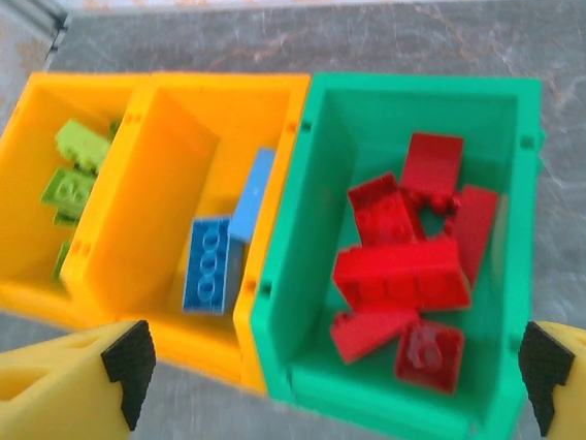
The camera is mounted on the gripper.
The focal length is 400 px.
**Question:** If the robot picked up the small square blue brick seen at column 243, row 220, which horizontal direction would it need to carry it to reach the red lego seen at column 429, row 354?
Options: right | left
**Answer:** right

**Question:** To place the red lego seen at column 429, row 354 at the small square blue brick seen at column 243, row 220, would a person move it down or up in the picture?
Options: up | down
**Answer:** up

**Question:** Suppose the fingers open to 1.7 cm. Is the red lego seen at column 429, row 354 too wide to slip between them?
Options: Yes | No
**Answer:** Yes

